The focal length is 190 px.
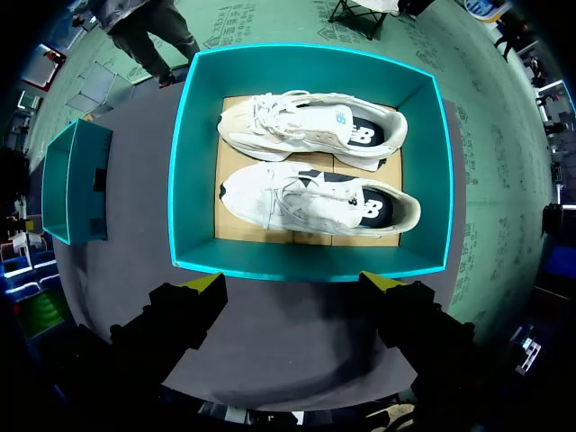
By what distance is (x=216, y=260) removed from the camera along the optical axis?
0.706 feet

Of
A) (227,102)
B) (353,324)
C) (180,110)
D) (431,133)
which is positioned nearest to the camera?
(180,110)

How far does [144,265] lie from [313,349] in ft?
1.440

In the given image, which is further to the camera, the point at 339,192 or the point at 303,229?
the point at 303,229

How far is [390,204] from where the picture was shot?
27.9cm

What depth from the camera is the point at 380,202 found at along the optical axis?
28.0 centimetres

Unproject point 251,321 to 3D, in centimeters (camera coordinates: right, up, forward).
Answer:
(-8.5, -23.9, 34.1)

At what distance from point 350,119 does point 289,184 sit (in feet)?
0.411

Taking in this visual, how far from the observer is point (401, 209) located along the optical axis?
9.75 inches

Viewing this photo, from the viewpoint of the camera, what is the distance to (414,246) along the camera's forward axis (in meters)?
0.276

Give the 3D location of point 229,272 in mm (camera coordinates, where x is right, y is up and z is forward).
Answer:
(-69, -71, 193)

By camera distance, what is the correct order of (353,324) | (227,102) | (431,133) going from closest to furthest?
(431,133) < (227,102) < (353,324)

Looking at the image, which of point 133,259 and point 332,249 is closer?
point 332,249

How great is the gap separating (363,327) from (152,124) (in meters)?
0.667

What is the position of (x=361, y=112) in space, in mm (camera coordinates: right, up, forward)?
(106, 145, 253)

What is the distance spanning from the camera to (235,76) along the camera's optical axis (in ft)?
0.815

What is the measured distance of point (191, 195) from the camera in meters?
0.236

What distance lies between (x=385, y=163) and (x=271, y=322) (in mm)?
383

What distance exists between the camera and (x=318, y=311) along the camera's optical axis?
1.124 feet

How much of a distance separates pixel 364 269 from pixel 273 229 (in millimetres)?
170

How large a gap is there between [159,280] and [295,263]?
0.338 m

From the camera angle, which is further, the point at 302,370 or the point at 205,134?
the point at 302,370

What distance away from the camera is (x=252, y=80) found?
26.6 centimetres
